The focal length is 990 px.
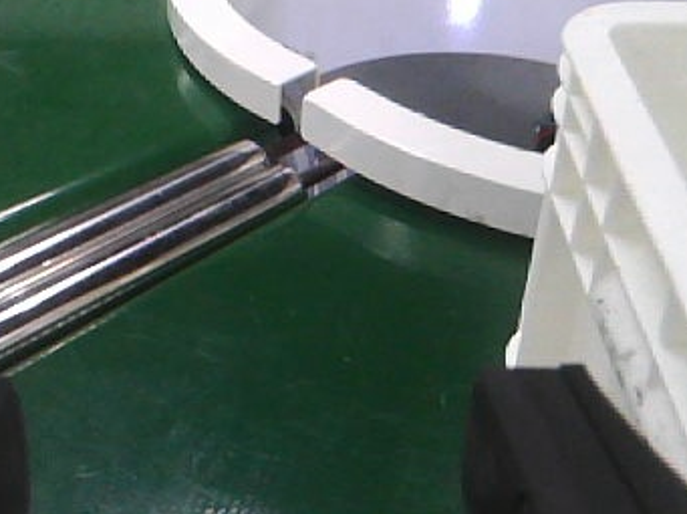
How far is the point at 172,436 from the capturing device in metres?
0.468

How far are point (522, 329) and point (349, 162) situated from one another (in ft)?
0.851

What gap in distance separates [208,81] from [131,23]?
127mm

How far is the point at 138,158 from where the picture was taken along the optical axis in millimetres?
644

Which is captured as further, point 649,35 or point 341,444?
point 341,444

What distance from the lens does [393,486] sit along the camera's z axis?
0.452m

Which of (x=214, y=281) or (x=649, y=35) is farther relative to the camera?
(x=214, y=281)

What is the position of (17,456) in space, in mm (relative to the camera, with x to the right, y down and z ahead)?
(-37, 23, 114)

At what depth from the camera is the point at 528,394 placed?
0.112 meters

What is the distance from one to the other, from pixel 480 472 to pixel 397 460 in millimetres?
356

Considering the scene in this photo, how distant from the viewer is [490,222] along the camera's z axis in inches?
22.85

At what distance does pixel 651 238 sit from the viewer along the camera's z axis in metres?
0.250

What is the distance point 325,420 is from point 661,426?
9.66 inches

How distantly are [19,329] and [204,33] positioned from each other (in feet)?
0.926

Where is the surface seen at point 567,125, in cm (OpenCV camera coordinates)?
(6.9, -4.1, 31.7)

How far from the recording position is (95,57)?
747 millimetres

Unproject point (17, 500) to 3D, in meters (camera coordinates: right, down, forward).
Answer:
(-0.038, 0.028, 0.114)

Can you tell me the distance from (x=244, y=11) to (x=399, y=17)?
0.212 m

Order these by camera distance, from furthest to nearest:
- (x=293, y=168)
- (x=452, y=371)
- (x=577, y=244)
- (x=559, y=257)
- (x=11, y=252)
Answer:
1. (x=293, y=168)
2. (x=11, y=252)
3. (x=452, y=371)
4. (x=559, y=257)
5. (x=577, y=244)

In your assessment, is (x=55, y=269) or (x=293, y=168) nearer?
(x=55, y=269)

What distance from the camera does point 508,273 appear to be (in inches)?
22.25

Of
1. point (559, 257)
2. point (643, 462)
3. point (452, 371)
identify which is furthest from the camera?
point (452, 371)

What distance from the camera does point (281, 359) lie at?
0.508 metres
